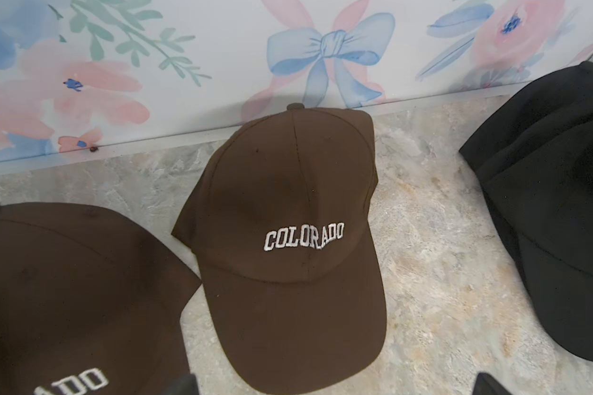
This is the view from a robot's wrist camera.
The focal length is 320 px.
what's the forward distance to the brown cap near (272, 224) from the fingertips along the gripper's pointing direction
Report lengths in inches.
around 6.5in

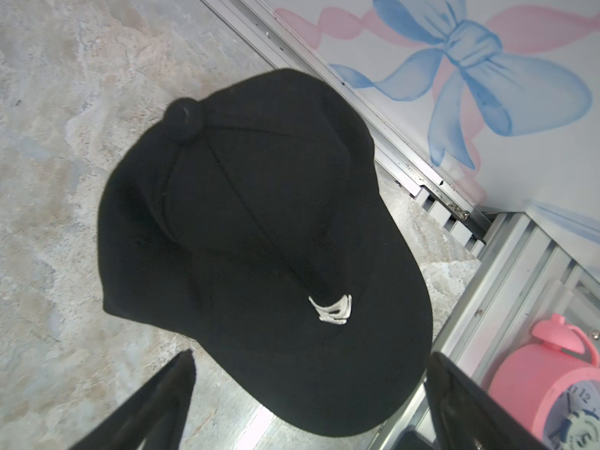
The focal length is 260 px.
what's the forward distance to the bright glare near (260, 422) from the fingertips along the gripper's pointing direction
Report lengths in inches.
around 2.1in

